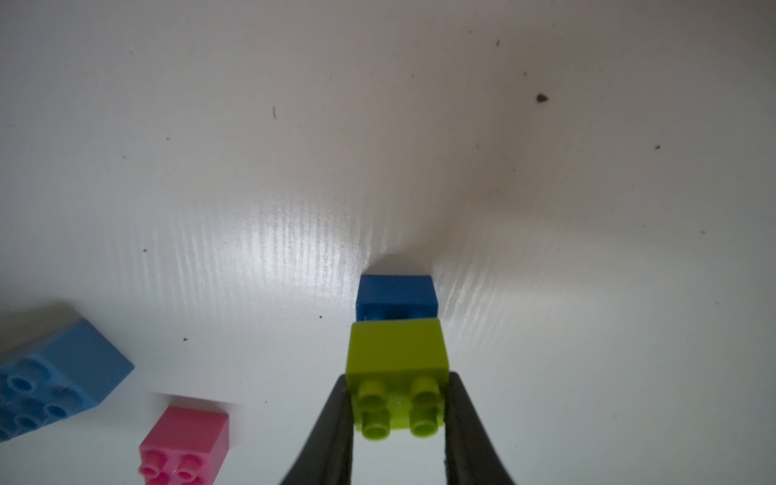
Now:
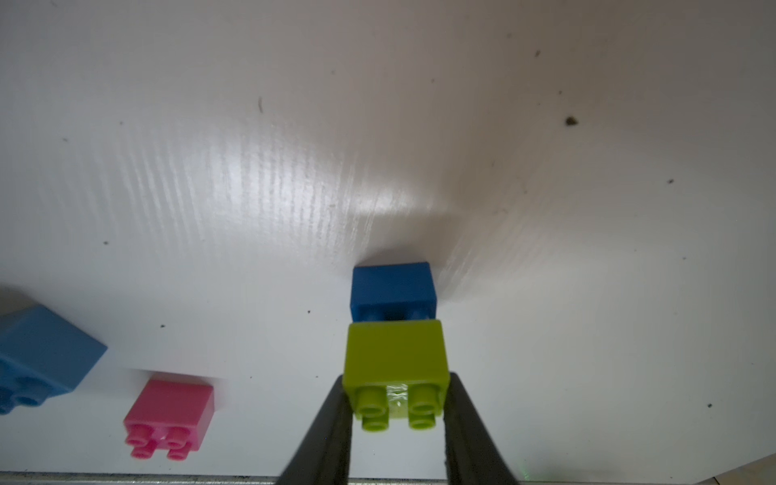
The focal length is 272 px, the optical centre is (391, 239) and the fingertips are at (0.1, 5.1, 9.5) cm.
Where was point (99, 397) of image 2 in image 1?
[120, 428]
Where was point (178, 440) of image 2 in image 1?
[189, 470]
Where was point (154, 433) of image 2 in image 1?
[167, 463]
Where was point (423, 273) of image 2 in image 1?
[426, 282]
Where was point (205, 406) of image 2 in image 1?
[219, 434]
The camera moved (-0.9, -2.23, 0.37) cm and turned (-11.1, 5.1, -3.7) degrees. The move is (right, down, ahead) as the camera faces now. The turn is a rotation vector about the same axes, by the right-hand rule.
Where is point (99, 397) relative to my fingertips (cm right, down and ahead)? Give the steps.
Same point in image 1: (120, 428)
Lens distortion: small
Without the rotation = (120, 428) rotated by (11.1, -5.1, 3.7) degrees = (90, 354)
Shift in y = 354 − 397 = -43 px
Pixels from centre = 354 − 239 = 115 px
Depth = (focal length × move down − pixels from centre × move ahead) / shift = (272 × (-2.23) − 115 × 0.37) / (-43) = (-606.56 − 42.55) / (-43) = -649.11 / (-43) = 15.1 cm
Right of the camera ≈ -16.3 cm
Down from the camera ≈ 8.2 cm
Offset = (right, down, depth) − fingertips = (-16.3, 8.2, 15.1) − (0.1, 5.1, 9.5) = (-16.4, 3.1, 5.6) cm
Would the fingertips close on that exact spot? no
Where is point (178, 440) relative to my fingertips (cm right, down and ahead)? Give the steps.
Same point in image 1: (189, 470)
Lens distortion: small
Without the rotation = (189, 470) rotated by (11.1, -5.1, 3.7) degrees = (166, 391)
Shift in y = 391 − 440 = -49 px
Pixels from centre = 391 − 239 = 152 px
Depth = (focal length × move down − pixels from centre × move ahead) / shift = (272 × (-2.23) − 152 × 0.37) / (-49) = (-606.56 − 56.24) / (-49) = -662.8 / (-49) = 13.5 cm
Right of the camera ≈ -10.7 cm
Down from the camera ≈ 9.4 cm
Offset = (right, down, depth) − fingertips = (-10.7, 9.4, 13.5) − (0.1, 5.1, 9.5) = (-10.8, 4.3, 4.0) cm
Would the fingertips close on that exact spot? no
